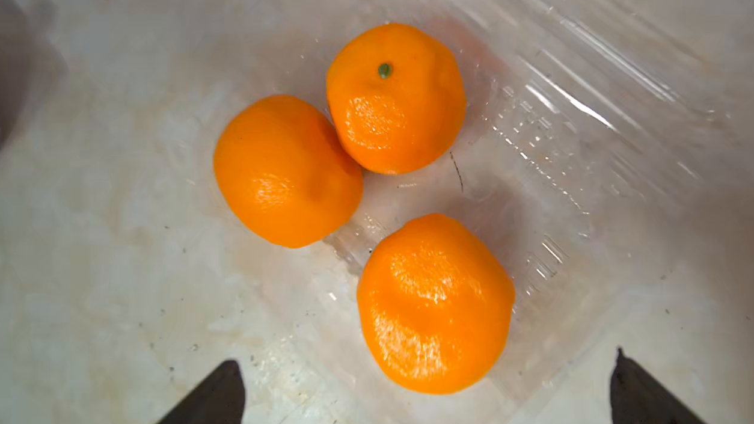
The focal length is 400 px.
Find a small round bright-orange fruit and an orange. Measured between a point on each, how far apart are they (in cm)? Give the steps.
Small round bright-orange fruit: pixel (290, 184), depth ≈ 19.6 cm
Orange: pixel (435, 292), depth ≈ 18.0 cm
Offset across the image ≈ 8.2 cm
Depth offset = 19.6 − 18.0 = 1.6 cm
Total distance = √(offset across the image² + depth offset²) = √(8.2² + 1.6²) = 8.4 cm
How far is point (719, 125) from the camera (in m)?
0.22
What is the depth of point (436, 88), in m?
0.20
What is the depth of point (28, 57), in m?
0.33
